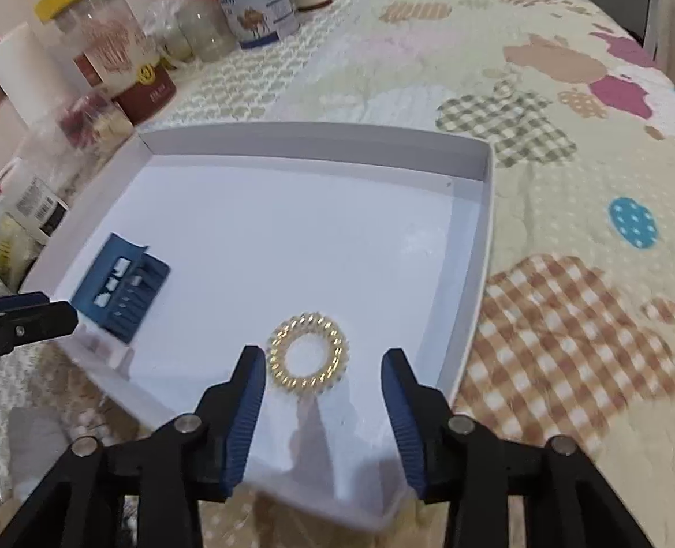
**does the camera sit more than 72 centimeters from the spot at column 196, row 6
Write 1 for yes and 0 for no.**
0

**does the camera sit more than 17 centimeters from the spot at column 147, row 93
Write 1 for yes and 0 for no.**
1

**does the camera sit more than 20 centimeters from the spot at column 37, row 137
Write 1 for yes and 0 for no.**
1

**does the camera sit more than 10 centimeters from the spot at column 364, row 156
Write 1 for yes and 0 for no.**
1

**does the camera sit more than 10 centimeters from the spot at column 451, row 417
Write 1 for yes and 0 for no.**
0

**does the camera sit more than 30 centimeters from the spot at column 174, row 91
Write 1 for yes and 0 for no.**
1

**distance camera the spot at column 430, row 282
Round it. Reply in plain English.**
About 18 centimeters from the camera.

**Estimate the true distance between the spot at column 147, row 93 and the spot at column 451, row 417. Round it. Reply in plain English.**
roughly 51 centimeters

